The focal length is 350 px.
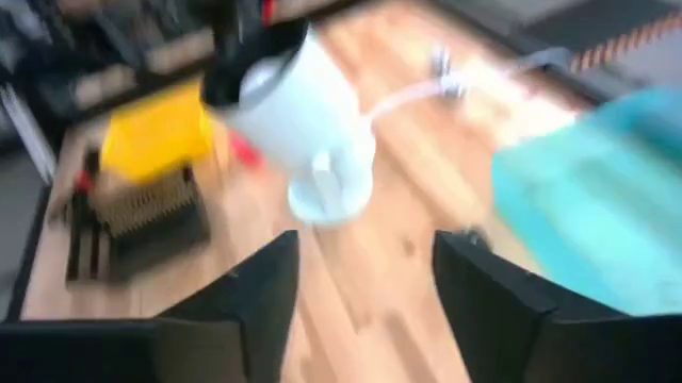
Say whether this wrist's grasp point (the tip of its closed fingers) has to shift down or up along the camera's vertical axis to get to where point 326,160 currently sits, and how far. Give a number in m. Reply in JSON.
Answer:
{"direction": "up", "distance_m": 0.045}

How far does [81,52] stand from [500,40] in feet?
2.257

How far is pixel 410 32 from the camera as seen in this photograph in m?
0.611

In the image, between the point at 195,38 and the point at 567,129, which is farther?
the point at 195,38

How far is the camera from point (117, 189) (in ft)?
1.704

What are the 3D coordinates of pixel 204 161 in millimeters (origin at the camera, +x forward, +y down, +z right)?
(518, -43, -201)

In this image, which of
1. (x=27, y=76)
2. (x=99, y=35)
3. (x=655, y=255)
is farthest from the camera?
(x=99, y=35)

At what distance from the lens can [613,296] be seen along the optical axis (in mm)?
283

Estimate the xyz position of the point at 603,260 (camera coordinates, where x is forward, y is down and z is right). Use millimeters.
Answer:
(302, 62, 233)

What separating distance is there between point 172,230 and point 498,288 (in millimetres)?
438

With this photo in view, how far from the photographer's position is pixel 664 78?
154.7 centimetres

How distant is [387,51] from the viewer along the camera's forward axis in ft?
1.934

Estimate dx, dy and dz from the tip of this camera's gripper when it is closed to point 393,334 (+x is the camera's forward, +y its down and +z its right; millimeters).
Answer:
(196, 110, 38)

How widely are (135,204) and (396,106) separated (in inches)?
14.54

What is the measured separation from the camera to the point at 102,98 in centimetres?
69.0

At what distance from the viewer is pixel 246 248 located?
0.401 m

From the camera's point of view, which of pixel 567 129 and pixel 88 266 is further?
pixel 88 266

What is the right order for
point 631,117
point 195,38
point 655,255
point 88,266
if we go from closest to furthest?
point 655,255 → point 631,117 → point 88,266 → point 195,38

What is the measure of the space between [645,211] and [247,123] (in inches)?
14.44

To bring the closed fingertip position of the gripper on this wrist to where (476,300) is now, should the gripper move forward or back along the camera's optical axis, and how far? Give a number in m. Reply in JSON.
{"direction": "back", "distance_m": 0.029}

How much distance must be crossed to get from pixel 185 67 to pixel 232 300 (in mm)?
726

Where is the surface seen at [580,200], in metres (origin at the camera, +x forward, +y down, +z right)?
(0.342, 0.011, 0.240)

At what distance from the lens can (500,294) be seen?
71 millimetres

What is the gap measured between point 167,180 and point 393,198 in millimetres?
282

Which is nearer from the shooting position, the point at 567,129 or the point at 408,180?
the point at 567,129

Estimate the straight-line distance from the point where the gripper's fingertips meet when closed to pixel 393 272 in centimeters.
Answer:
24.5

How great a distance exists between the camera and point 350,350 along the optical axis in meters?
0.305
